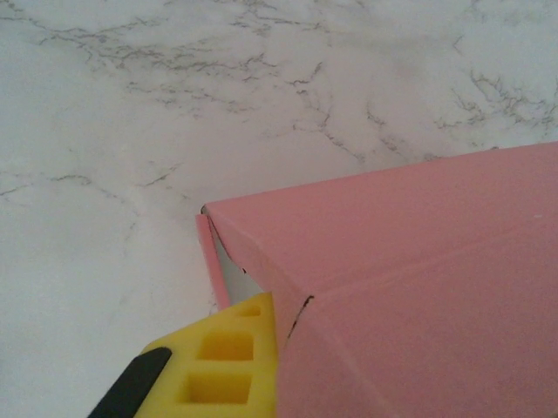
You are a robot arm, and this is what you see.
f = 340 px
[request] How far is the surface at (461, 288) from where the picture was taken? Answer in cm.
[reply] 7 cm
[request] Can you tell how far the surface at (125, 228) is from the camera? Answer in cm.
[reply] 18 cm
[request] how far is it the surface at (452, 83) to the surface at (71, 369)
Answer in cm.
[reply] 30 cm
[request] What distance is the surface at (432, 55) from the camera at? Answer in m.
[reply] 0.25 m
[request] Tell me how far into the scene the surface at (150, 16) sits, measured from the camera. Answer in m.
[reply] 0.20 m
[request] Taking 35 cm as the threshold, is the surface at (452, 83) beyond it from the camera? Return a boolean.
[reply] False
